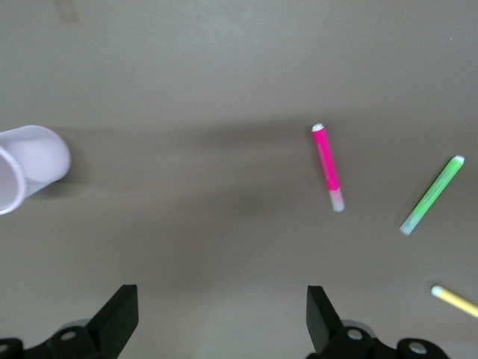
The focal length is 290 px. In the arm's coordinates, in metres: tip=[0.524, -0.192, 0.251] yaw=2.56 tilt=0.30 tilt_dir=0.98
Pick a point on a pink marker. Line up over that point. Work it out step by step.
Pink marker: at (327, 165)
Spot straight below the gripper: (233, 157)
Offset right in the image ≈ 0.130 m
Offset up in the image ≈ -0.012 m
Image right, in the arm's axes = (cos(yaw), sin(yaw)) = (cos(2.56), sin(2.56)) = (-0.836, 0.549)
Image up, in the arm's axes = (-sin(yaw), cos(yaw)) = (-0.549, -0.836)
Move = offset right * image right + offset up * image up = 0.130 * (-0.836, 0.549) + (-0.012) * (-0.549, -0.836) = (-0.102, 0.081) m
Goal = tip + move = (0.524, -0.192) + (-0.102, 0.081) = (0.422, -0.111) m
Distance to move = sqrt((-0.102)^2 + 0.081^2) = 0.130 m
Lined up before moving (within 0.02 m)? 0.130 >= 0.02, so no
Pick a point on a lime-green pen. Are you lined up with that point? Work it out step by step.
Lime-green pen: at (432, 194)
Spot straight below the gripper: (233, 157)
Offset right in the image ≈ 0.289 m
Offset up in the image ≈ -0.061 m
Image right, in the arm's axes = (cos(yaw), sin(yaw)) = (cos(2.56), sin(2.56)) = (-0.836, 0.549)
Image up, in the arm's axes = (-sin(yaw), cos(yaw)) = (-0.549, -0.836)
Move = offset right * image right + offset up * image up = 0.289 * (-0.836, 0.549) + (-0.061) * (-0.549, -0.836) = (-0.208, 0.210) m
Goal = tip + move = (0.524, -0.192) + (-0.208, 0.210) = (0.316, 0.018) m
Distance to move = sqrt((-0.208)^2 + 0.210^2) = 0.296 m
Lined up (within 0.02 m)? 0.296 >= 0.02, so no
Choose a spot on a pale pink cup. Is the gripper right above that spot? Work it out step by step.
Pale pink cup: at (30, 164)
Spot straight below the gripper: (233, 157)
Offset right in the image ≈ -0.232 m
Offset up in the image ≈ 0.018 m (measured parallel to the ground, though from here the point appears below the landing spot)
Image right, in the arm's axes = (cos(yaw), sin(yaw)) = (cos(2.56), sin(2.56)) = (-0.836, 0.549)
Image up, in the arm's axes = (-sin(yaw), cos(yaw)) = (-0.549, -0.836)
Move = offset right * image right + offset up * image up = -0.232 * (-0.836, 0.549) + 0.018 * (-0.549, -0.836) = (0.184, -0.142) m
Goal = tip + move = (0.524, -0.192) + (0.184, -0.142) = (0.708, -0.334) m
Distance to move = sqrt(0.184^2 + (-0.142)^2) = 0.232 m
Lined up (within 0.02 m)? 0.232 >= 0.02, so no
